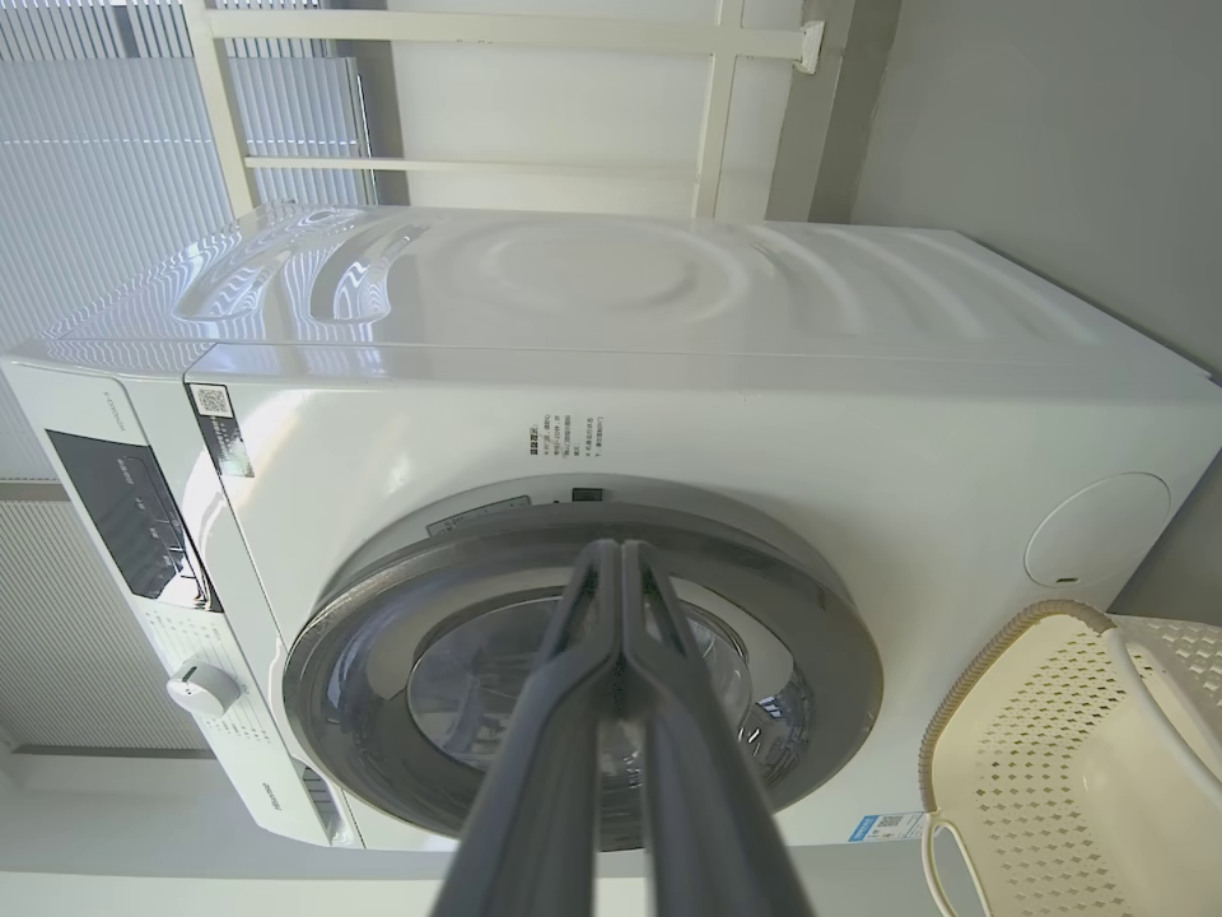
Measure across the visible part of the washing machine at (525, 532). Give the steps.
True size ~ 72.8 cm
Opposite edges: (86, 519), (1145, 552)
Size in the image = sqrt((1145 - 86)**2 + (552 - 519)**2) = 1060 px
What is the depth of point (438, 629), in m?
0.43
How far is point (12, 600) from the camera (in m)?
1.62
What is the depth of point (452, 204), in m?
1.01
